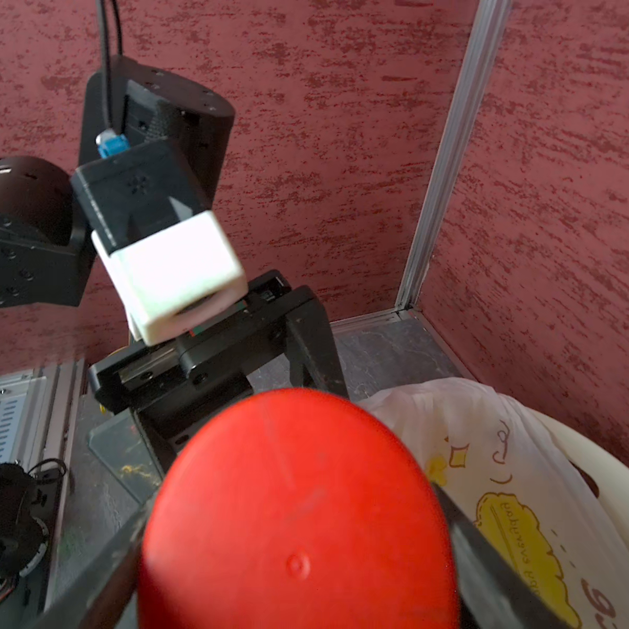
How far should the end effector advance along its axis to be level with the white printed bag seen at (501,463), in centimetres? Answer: Around 15.3 cm
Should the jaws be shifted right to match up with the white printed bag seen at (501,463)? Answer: Yep
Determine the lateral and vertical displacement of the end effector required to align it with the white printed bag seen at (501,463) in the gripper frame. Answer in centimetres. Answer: Right 17.9 cm, down 15.7 cm
